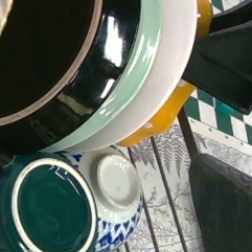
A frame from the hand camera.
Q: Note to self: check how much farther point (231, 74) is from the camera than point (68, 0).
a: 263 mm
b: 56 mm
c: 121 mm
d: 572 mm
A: b
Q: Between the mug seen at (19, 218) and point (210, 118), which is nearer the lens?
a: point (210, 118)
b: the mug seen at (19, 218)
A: b
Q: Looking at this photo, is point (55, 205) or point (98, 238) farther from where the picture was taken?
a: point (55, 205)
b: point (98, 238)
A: b
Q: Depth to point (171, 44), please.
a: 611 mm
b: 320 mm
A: b
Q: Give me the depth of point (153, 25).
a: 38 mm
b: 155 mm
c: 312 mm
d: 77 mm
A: c
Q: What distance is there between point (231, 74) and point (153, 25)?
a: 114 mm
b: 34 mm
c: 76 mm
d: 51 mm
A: c
